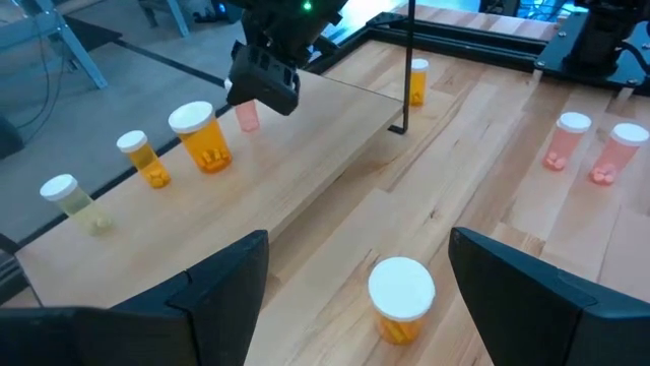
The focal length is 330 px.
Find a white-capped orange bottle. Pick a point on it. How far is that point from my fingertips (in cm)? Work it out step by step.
Where the fingertips would meet: pixel (358, 243), depth ~ 11.0 cm
White-capped orange bottle: pixel (400, 298), depth ~ 22.2 cm
Ahead = object depth - fingertip depth = 22.2 - 11.0 = 11.2 cm
Right of the fingertips ~ 3.9 cm
Down from the fingertips ~ 5.7 cm
Distance = sqrt(ahead**2 + right**2 + down**2) = sqrt(11.2**2 + 3.9**2 + 5.7**2) = 13.2 cm
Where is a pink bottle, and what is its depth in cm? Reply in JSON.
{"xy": [247, 116], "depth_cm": 39.3}
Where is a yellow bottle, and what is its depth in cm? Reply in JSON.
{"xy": [62, 195], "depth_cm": 28.4}
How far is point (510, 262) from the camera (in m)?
0.077
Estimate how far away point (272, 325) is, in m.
0.287
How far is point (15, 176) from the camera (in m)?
1.941
